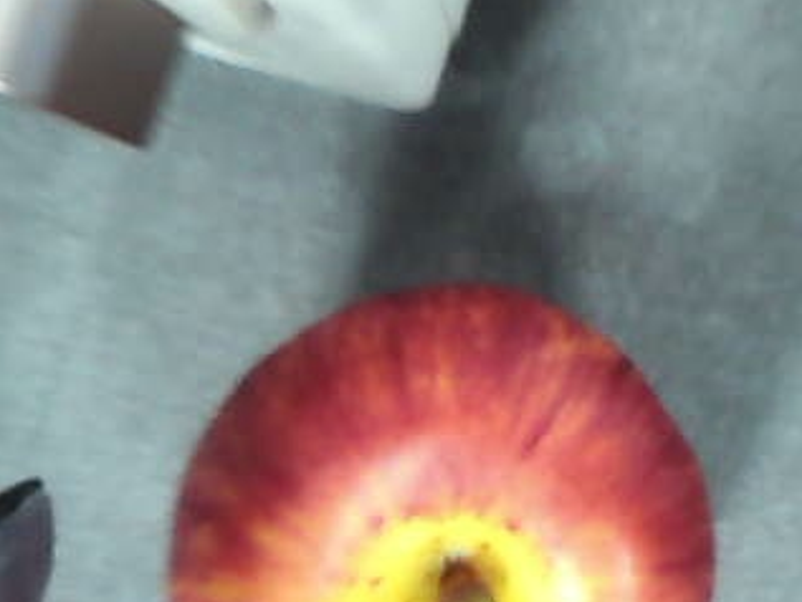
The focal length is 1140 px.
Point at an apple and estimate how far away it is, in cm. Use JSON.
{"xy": [444, 545], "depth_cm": 13.8}
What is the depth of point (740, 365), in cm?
19.6
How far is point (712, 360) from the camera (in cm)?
19.6
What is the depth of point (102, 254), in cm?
20.6
